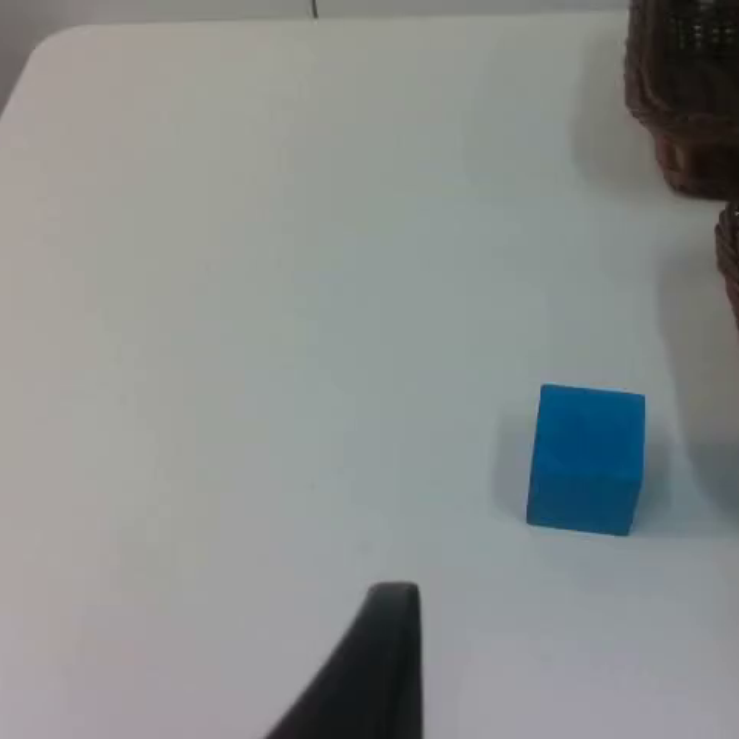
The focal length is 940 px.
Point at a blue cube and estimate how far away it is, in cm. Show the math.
Pixel: (585, 461)
Edge pixels: (581, 531), (596, 387)
Apparent span = √((596 - 581)² + (531 - 387)²) = 145 px
True span ≈ 6.8 cm
Depth = focal length × true span / apparent span = 940 × 6.8 / 145 = 44.1 cm
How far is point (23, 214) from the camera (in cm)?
60.1
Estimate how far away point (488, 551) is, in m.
0.445
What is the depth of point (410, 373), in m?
0.514
